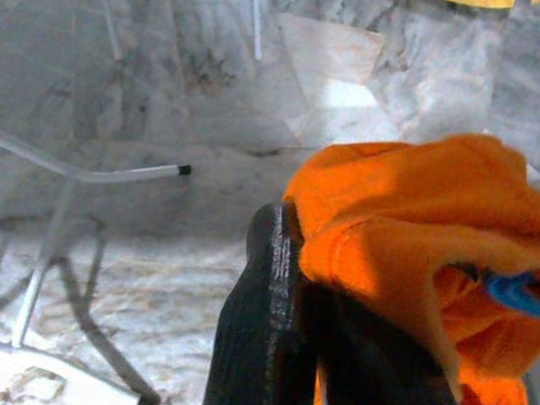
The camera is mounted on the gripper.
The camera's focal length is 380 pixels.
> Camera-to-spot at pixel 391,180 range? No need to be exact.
About 3 inches.
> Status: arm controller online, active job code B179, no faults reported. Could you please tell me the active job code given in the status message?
The active job code is B179.
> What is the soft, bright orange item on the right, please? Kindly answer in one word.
Cloth
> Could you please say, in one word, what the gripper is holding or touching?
Cloth
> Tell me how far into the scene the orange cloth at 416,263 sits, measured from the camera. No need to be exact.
About 2 inches.
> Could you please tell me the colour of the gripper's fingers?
Black
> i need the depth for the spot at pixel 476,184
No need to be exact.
About 3 inches.
